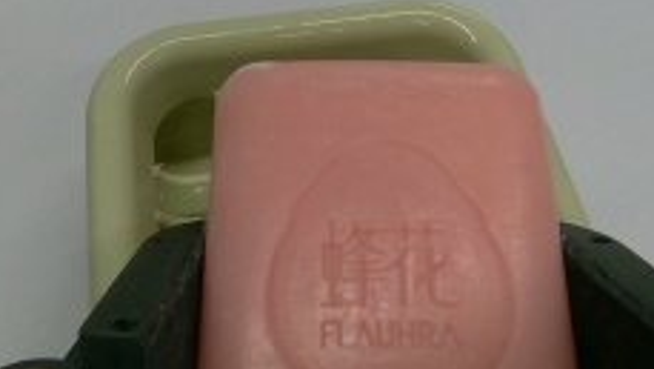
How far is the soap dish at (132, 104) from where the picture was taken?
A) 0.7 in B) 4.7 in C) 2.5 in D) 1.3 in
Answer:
B)
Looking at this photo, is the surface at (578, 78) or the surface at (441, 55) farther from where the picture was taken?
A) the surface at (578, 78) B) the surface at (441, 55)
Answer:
A)
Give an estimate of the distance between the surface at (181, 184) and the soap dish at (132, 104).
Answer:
0.7 in
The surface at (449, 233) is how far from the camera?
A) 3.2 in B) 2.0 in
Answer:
A)
